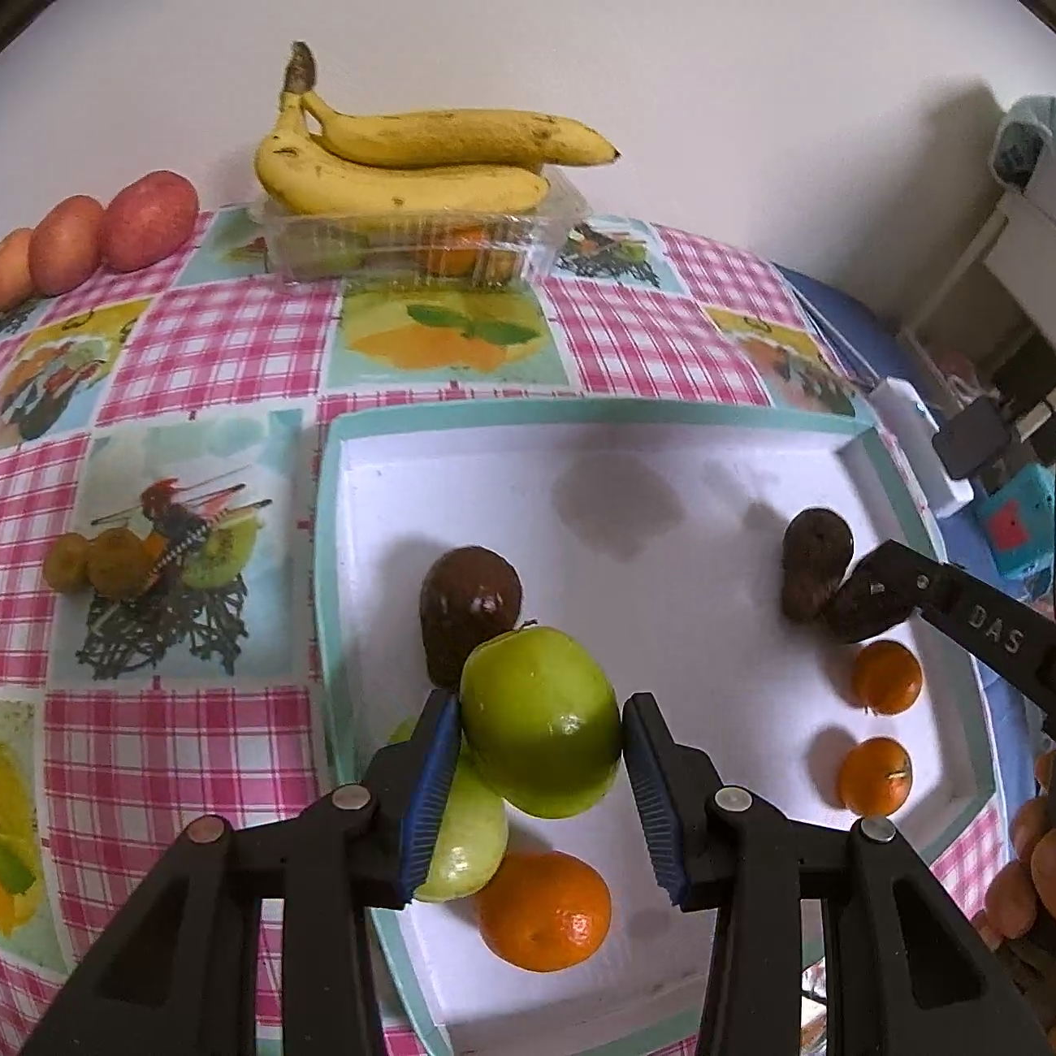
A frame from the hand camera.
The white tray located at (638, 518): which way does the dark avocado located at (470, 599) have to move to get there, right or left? right
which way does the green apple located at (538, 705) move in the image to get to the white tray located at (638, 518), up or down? up
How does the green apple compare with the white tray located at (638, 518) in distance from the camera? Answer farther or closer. closer
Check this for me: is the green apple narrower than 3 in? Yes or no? yes
